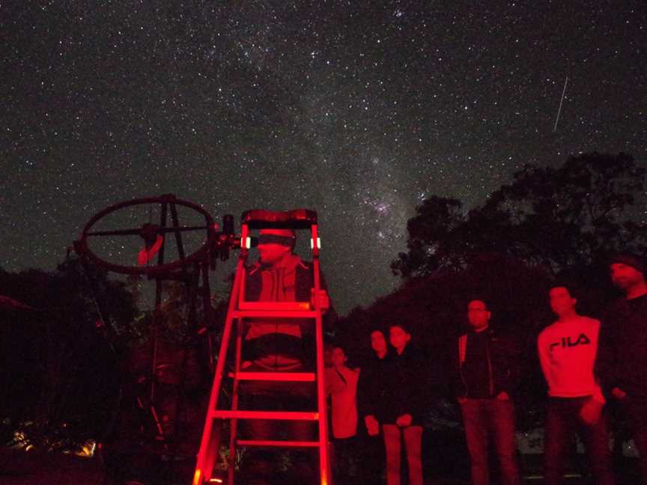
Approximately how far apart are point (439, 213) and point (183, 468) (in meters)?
21.2

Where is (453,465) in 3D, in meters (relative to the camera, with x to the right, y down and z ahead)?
(4.82, 8.27, 20.27)

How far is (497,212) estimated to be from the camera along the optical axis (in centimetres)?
2283

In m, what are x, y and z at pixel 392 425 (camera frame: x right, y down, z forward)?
(0.68, 1.80, 5.38)

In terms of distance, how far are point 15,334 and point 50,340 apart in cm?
1029

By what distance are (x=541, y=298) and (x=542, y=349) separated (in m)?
10.7

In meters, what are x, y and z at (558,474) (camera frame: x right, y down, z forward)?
(1.82, 1.81, 4.24)

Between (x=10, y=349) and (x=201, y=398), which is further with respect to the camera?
(x=10, y=349)

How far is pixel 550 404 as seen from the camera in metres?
4.44

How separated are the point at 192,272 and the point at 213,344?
57 centimetres

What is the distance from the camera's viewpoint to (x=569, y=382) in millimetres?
4328

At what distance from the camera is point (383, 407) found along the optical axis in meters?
5.38

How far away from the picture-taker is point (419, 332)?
1492 cm

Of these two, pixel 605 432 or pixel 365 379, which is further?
pixel 365 379

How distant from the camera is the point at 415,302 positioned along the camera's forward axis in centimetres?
1625

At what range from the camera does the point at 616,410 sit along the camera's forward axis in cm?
1545

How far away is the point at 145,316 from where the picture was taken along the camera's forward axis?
1050 inches

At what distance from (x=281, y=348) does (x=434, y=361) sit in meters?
11.9

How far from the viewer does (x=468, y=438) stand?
15.6ft

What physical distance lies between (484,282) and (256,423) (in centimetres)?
1256

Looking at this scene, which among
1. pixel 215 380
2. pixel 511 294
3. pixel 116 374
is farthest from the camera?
pixel 511 294

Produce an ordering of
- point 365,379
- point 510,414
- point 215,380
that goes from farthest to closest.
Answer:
1. point 365,379
2. point 510,414
3. point 215,380

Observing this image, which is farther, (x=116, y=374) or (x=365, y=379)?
(x=365, y=379)
